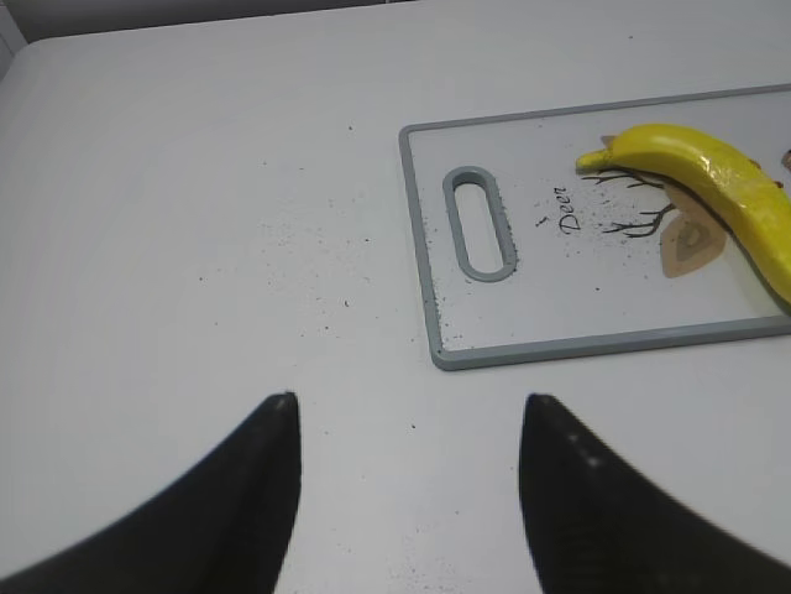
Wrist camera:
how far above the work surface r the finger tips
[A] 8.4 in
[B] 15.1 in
A
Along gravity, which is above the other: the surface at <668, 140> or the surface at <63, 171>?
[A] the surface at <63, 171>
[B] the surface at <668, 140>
B
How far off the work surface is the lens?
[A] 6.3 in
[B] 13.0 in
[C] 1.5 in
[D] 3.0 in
B
